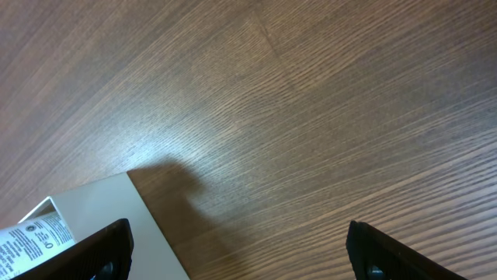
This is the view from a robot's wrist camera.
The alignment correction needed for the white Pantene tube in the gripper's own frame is 0.21 m left and 0.12 m down.
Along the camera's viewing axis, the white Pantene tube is 0.24 m out.
